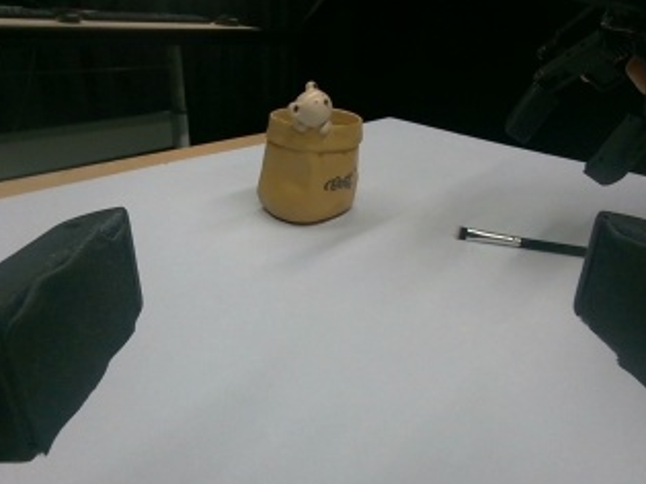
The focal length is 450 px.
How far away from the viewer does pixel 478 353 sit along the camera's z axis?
23.3 cm

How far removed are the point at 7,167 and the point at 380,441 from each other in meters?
1.714

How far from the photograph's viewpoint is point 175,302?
10.19 inches

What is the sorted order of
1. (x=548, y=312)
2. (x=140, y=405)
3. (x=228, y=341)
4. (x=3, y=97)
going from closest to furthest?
1. (x=140, y=405)
2. (x=228, y=341)
3. (x=548, y=312)
4. (x=3, y=97)

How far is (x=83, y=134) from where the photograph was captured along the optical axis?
155.5 centimetres

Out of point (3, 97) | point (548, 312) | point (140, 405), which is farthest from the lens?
point (3, 97)

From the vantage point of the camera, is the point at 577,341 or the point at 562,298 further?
the point at 562,298

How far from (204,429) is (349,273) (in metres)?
0.145

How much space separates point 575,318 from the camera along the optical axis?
26.4 centimetres

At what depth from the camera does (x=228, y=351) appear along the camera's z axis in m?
0.224

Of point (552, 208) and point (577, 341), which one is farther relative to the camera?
point (552, 208)

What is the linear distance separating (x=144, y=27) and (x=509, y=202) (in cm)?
103.5

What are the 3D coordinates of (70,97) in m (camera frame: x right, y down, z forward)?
(-0.903, -0.518, 1.590)

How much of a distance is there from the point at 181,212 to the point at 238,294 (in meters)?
0.135

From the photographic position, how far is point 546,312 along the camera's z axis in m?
0.270

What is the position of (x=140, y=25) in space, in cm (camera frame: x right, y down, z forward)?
(-45.5, -53.9, 110.6)

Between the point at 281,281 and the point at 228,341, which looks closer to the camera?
the point at 228,341

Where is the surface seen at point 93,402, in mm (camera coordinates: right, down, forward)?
(-99, 69, 191)

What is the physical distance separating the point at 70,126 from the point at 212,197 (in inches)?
56.50

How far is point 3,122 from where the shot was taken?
4.951ft

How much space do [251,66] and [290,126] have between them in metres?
1.570

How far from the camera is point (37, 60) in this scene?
58.92 inches

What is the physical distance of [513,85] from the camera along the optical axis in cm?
70.1
